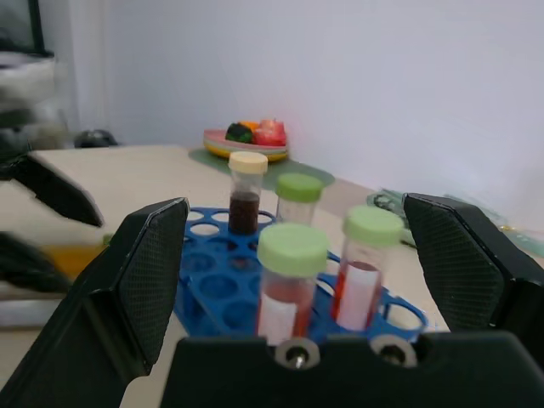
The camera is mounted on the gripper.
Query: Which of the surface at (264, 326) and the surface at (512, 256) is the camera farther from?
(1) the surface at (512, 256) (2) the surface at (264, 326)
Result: (2) the surface at (264, 326)
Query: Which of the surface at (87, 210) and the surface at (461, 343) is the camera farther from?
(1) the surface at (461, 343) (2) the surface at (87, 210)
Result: (2) the surface at (87, 210)
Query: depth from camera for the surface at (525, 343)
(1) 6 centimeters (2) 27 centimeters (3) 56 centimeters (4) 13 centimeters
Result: (1) 6 centimeters
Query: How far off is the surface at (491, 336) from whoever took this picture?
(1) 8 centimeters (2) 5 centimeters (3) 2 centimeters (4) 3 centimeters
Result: (2) 5 centimeters
